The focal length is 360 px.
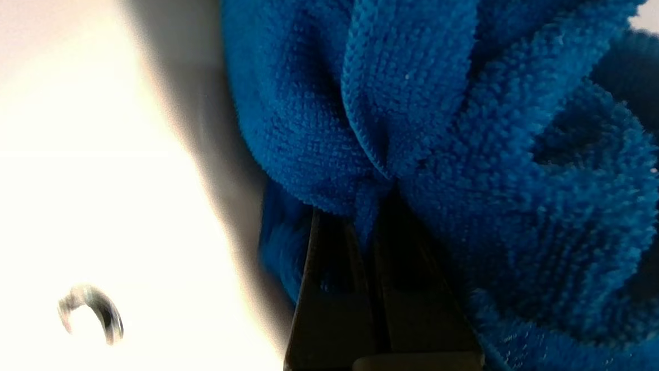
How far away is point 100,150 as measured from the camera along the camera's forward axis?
0.139 m

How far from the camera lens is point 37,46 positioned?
117mm

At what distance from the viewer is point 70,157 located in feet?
0.454

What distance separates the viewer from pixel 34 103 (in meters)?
0.127

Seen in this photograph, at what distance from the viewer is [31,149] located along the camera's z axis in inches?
5.31

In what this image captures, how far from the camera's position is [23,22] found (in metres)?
0.113

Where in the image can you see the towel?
(446, 129)
